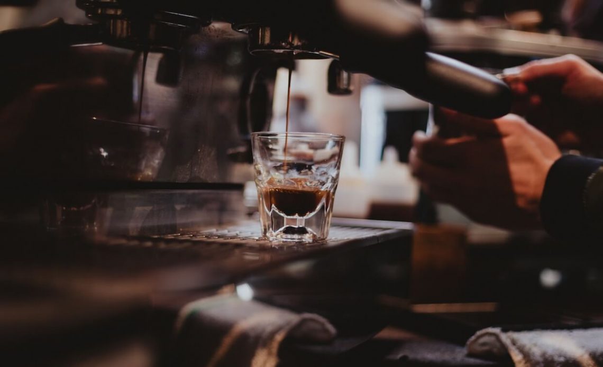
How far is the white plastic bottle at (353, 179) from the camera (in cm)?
119.4
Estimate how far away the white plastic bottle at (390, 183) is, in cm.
124.1
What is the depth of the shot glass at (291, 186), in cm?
57.1
